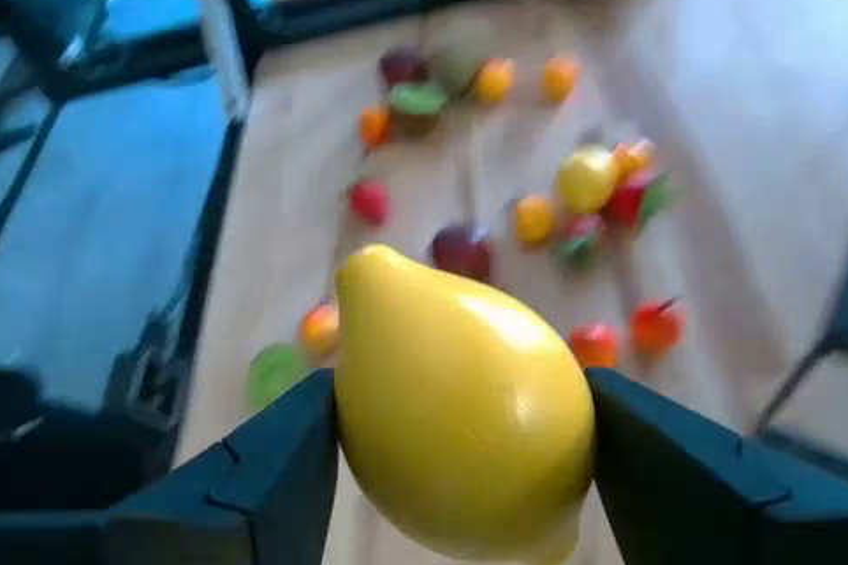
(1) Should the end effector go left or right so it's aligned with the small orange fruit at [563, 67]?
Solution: right
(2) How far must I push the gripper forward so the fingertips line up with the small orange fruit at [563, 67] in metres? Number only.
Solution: 0.422
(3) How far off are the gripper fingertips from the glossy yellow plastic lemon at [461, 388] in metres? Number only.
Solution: 0.023
